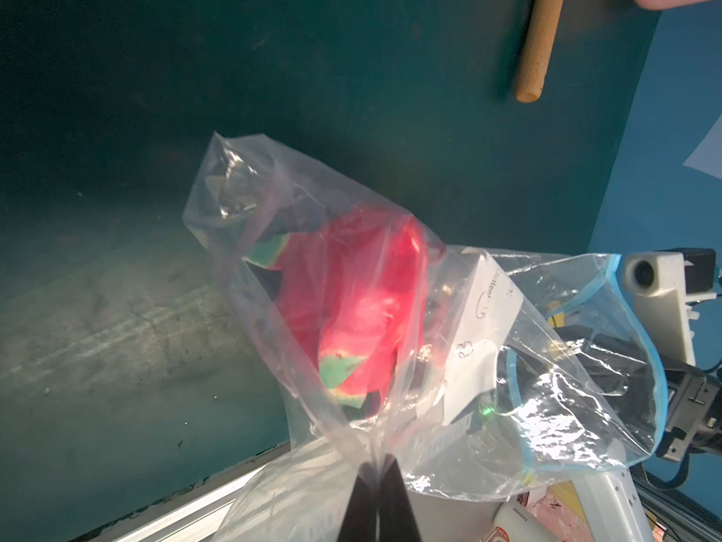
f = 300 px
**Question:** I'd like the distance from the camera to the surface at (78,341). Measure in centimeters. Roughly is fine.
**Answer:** about 15 cm

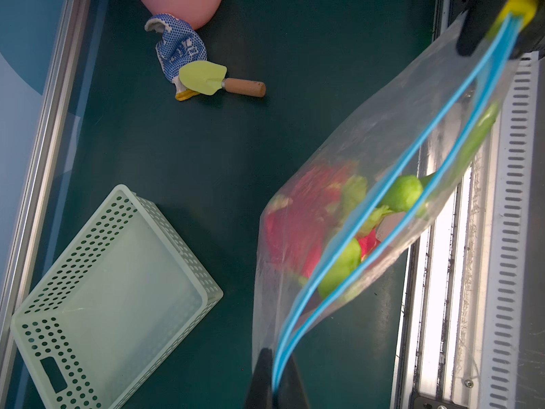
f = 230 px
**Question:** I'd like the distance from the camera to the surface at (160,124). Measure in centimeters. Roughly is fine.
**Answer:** about 49 cm

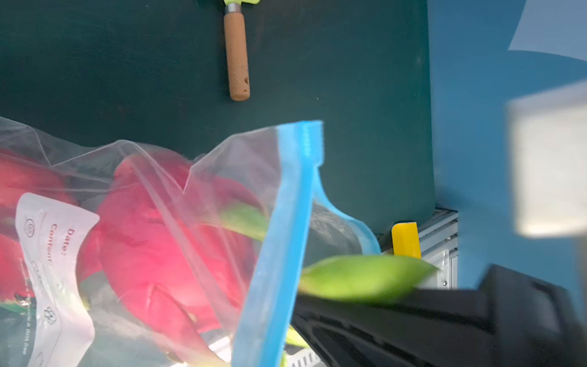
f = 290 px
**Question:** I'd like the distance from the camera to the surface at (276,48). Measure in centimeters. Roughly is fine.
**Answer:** about 37 cm

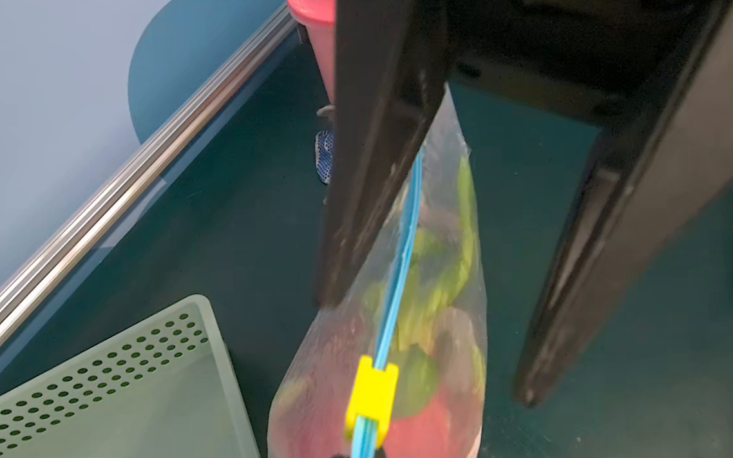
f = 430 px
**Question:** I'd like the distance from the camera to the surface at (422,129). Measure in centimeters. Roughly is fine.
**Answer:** about 11 cm

